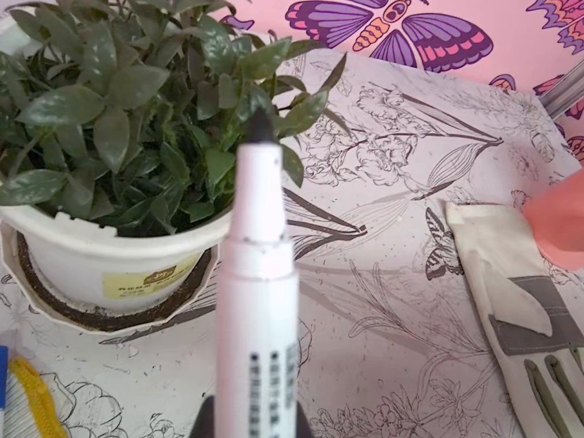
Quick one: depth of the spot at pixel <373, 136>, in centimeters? Roughly 50.7 centimeters.
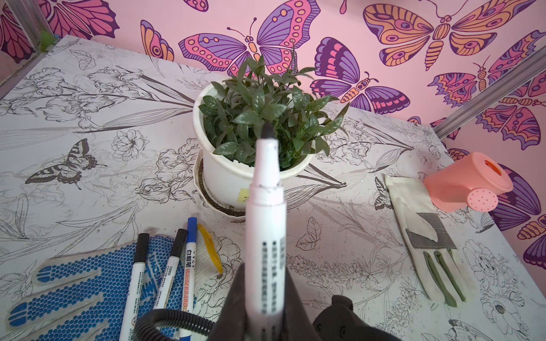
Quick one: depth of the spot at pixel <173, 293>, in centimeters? Roughly 24.3 centimeters.
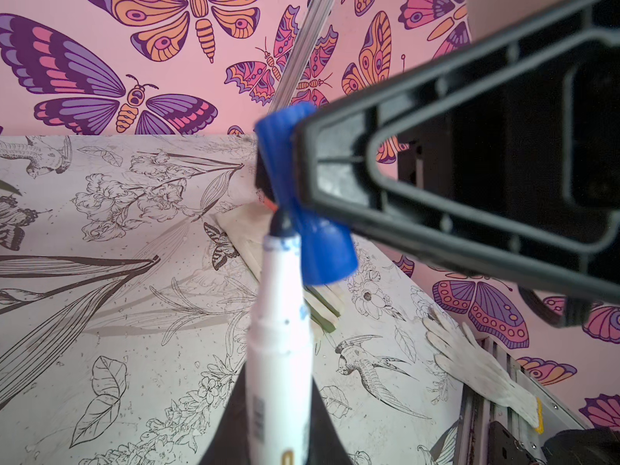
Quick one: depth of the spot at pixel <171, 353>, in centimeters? Roughly 26.6 centimeters.
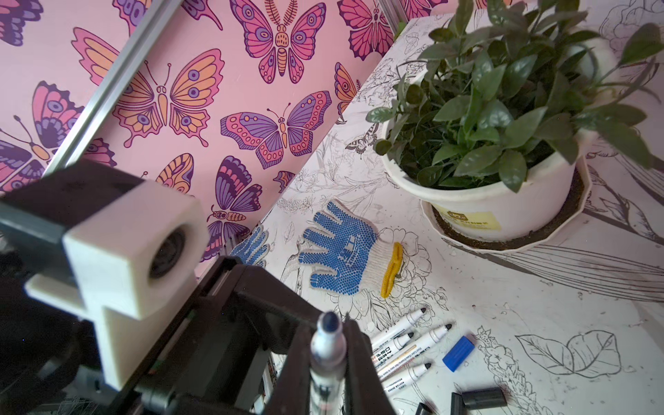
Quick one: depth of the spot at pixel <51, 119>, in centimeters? Roughly 43.6 centimeters.
